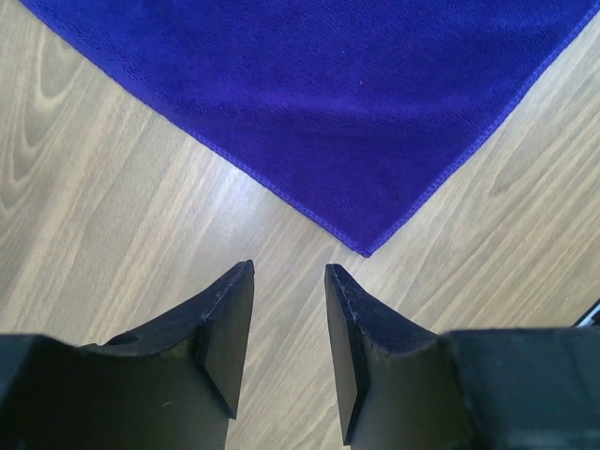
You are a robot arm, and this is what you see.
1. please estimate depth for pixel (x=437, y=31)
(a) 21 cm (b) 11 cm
(a) 21 cm
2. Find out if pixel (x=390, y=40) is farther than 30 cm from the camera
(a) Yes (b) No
(b) No
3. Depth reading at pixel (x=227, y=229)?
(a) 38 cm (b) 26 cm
(b) 26 cm
